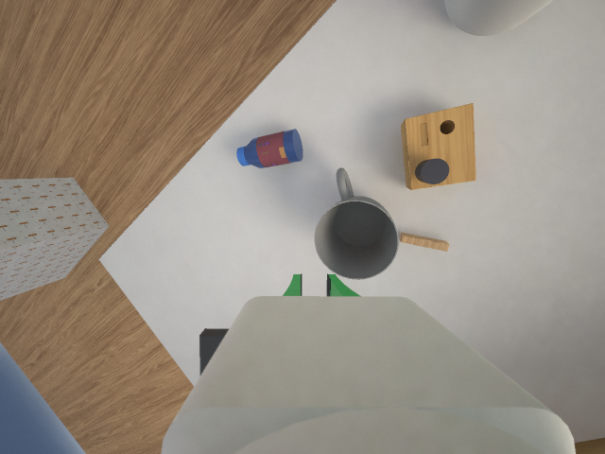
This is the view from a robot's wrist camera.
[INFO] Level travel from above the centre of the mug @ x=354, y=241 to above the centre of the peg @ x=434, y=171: 0.114 metres
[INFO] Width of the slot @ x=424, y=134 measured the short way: 0.008 metres
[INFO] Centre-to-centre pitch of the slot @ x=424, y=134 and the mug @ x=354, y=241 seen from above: 0.143 metres
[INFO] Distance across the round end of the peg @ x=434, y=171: 0.028 metres
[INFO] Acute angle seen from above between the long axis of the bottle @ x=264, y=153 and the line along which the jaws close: 10°
